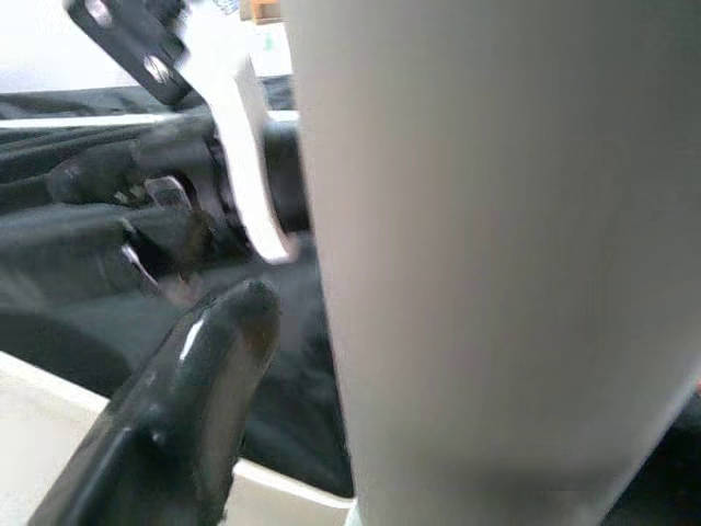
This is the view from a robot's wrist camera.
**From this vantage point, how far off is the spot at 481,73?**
62 mm

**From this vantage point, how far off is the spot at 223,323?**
73 mm

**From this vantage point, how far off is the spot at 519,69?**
61 mm

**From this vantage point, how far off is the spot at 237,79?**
135 mm

